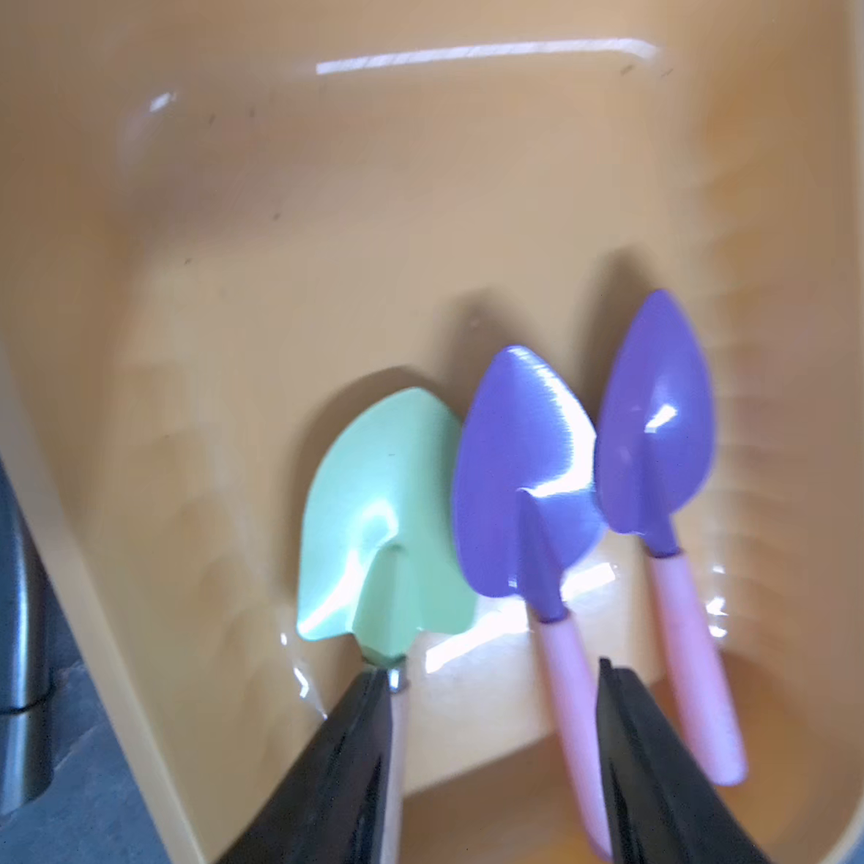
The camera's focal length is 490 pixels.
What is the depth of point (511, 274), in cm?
19.9
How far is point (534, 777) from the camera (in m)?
0.241
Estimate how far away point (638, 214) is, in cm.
21.1
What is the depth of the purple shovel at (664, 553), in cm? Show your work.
True size ~ 18.2 cm
Endpoints: (642, 308), (680, 720)
Apparent size = sqrt((680 - 642)**2 + (720 - 308)**2) = 414 px
Distance = focal length * true size / apparent size = 490 * 18.2 / 414 = 21.5 cm
